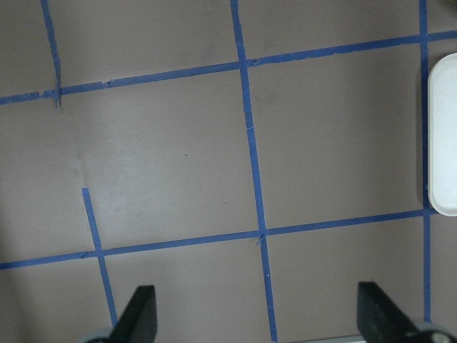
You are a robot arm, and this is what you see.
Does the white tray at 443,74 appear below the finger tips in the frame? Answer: No.
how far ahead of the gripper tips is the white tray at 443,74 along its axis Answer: About 29.8cm.
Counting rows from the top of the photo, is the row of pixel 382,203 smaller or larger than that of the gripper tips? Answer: Smaller.
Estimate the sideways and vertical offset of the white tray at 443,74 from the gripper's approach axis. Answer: Right 27.1cm, up 15.4cm.
